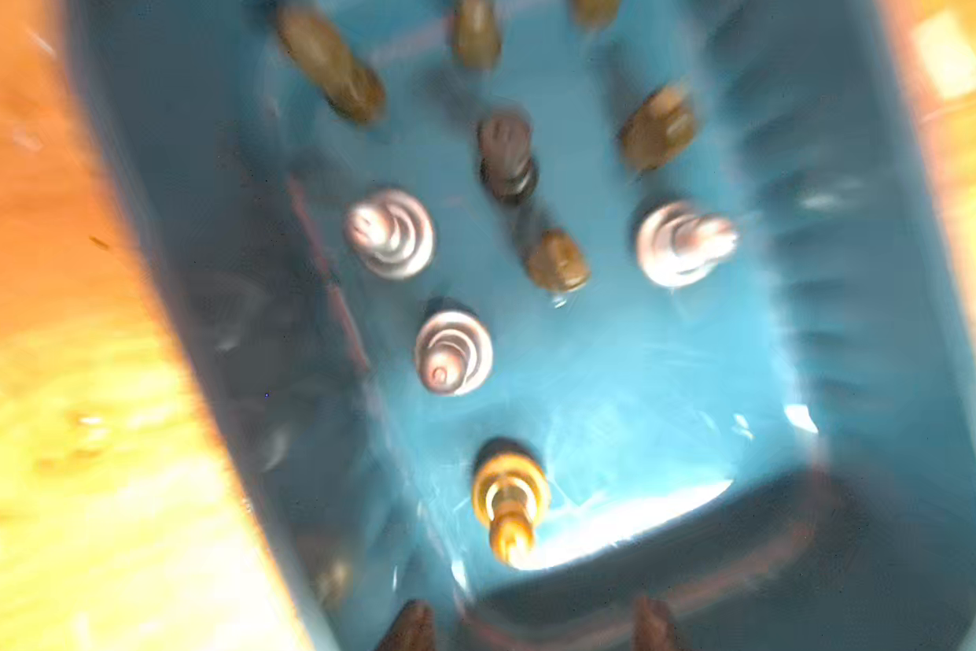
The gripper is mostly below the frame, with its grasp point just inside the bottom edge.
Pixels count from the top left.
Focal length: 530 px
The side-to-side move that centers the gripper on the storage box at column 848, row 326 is 3.8 inches to the right.
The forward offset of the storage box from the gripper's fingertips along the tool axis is 3.1 inches.
